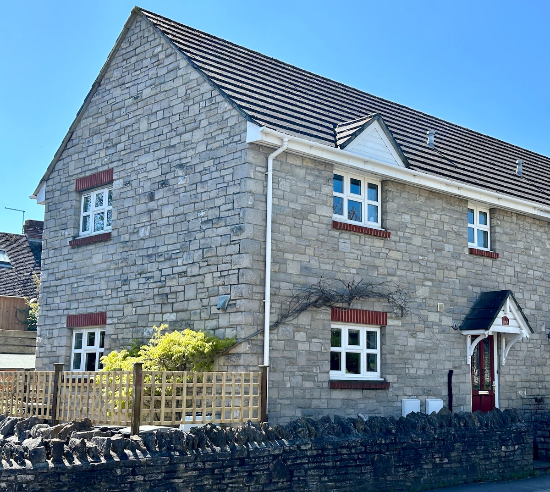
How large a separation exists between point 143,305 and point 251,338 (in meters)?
2.94

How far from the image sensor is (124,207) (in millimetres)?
14812

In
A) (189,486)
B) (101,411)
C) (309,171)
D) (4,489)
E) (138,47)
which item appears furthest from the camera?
(138,47)

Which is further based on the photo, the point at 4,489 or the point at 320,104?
the point at 320,104

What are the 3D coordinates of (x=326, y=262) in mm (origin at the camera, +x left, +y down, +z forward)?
(-931, 292, 13180)

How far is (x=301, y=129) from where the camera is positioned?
1352 cm

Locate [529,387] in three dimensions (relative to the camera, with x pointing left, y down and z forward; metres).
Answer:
(-5.82, 3.23, 16.58)

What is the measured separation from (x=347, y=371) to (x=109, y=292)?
5060 mm

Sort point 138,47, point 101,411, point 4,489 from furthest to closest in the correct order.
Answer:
point 138,47, point 101,411, point 4,489

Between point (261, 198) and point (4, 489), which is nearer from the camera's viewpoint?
point (4, 489)

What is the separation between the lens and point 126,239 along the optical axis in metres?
14.6

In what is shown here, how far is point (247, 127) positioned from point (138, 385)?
4906 mm

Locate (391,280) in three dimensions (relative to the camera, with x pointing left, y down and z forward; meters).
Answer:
(-2.29, 0.68, 14.18)

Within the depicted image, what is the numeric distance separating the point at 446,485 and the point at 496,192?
276 inches

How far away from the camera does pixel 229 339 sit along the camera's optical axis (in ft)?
39.1

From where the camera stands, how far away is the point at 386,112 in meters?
18.5

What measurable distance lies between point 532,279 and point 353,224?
5907mm

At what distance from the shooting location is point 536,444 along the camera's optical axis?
51.6 ft

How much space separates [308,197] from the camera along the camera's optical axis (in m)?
13.1

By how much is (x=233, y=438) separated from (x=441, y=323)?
6.63m

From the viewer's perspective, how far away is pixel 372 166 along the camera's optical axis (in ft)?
45.4

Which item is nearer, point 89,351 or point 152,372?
point 152,372

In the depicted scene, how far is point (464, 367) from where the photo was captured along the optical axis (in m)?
15.3
